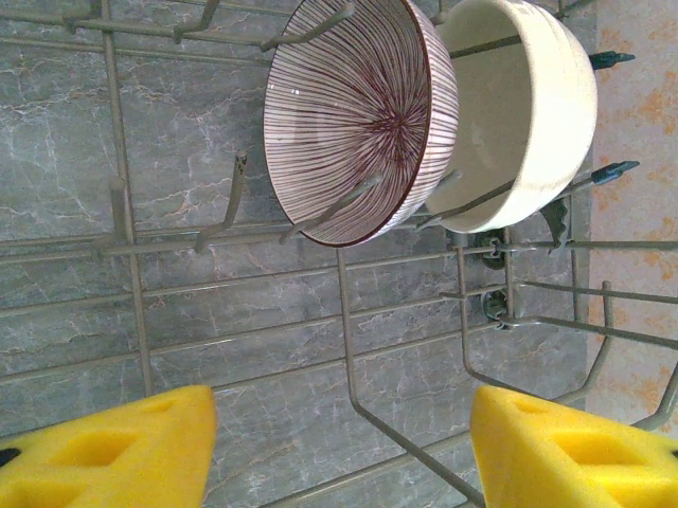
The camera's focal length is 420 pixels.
Question: Suppose the dish rack at pixel (502, 306) gets bumped leftward in the photo. Does that move it toward the centre?
Answer: yes

Question: Suppose the arm on whichever side of the frame is closer handles the dish rack at pixel (502, 306). Is that the left-side arm?
Answer: no

